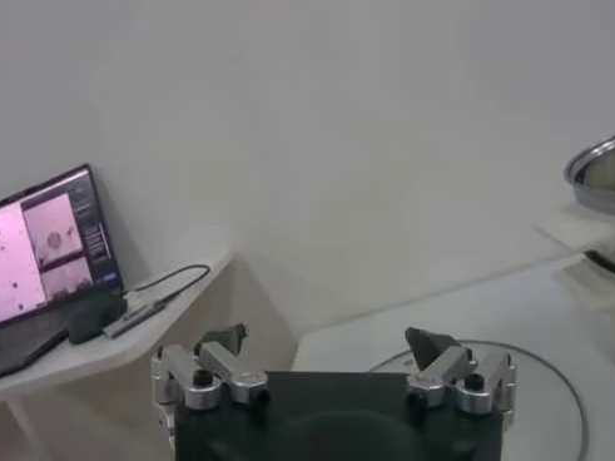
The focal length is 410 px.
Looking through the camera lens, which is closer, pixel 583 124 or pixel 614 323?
pixel 614 323

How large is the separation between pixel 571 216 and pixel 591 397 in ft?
0.651

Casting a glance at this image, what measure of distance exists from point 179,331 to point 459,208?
1.975ft

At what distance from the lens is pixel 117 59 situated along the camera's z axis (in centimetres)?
76.2

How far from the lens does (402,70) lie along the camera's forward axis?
0.671m

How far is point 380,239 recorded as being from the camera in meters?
0.741

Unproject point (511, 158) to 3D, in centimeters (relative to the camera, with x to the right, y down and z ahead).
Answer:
(33.3, -11.7, 67.1)

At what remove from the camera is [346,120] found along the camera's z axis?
2.319ft

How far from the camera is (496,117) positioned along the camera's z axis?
660 mm

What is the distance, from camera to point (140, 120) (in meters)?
0.781

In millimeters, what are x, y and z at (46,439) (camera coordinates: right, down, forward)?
(-629, 503, 983)

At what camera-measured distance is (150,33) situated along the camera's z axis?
0.738m

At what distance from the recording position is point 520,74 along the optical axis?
2.098ft

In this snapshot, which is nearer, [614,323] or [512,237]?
[614,323]

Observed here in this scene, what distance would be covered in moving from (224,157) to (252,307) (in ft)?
0.970

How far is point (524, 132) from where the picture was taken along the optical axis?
0.658 metres

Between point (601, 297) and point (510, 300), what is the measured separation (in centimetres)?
30.6

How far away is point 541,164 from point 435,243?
210 millimetres

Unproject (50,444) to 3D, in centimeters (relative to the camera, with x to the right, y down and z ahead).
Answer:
(-62.0, 51.5, 98.4)

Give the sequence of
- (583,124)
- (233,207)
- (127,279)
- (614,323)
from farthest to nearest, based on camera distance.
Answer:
(127,279)
(233,207)
(583,124)
(614,323)

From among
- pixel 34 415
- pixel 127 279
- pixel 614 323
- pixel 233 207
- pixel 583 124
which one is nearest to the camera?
pixel 614 323

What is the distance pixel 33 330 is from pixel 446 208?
0.742 metres

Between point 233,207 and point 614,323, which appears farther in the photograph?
point 233,207
